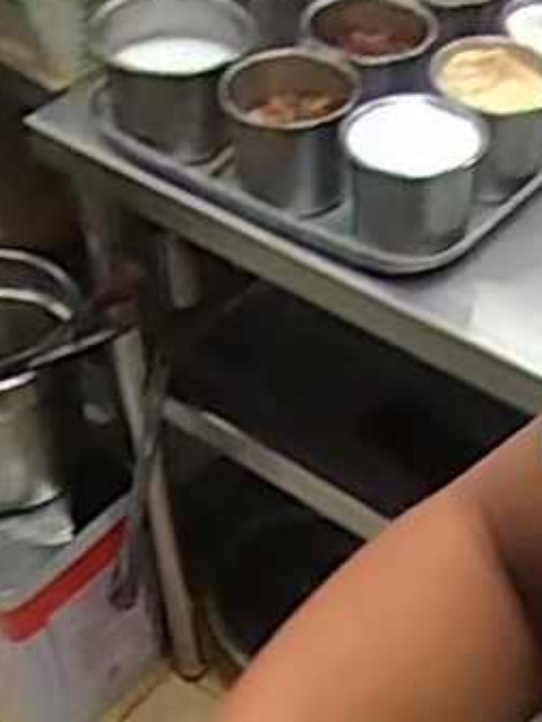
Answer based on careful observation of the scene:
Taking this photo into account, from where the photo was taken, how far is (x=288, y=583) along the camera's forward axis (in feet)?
5.492

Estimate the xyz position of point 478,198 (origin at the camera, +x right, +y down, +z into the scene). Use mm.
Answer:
(158, -121, 933)

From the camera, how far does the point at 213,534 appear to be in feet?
5.279

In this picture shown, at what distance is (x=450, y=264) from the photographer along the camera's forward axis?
36.15 inches

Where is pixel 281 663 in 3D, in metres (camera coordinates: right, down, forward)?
(0.003, 0.105, 0.414)

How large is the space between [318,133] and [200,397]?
1.192ft

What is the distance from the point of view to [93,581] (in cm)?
141.7

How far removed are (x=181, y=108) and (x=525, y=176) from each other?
0.905ft

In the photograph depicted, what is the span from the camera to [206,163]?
39.35 inches

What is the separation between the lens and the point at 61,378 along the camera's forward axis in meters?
1.308

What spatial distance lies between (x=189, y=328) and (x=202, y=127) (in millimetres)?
376

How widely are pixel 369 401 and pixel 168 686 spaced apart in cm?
61.5

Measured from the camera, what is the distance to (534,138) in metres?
0.972

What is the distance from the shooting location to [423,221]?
893 millimetres

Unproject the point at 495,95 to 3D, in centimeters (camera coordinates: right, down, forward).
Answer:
(17.7, -20.4, 97.4)

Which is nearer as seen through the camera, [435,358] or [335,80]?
[435,358]

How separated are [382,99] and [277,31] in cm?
21.5

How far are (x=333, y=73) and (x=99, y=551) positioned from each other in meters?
0.659

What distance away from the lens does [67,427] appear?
1.374 m
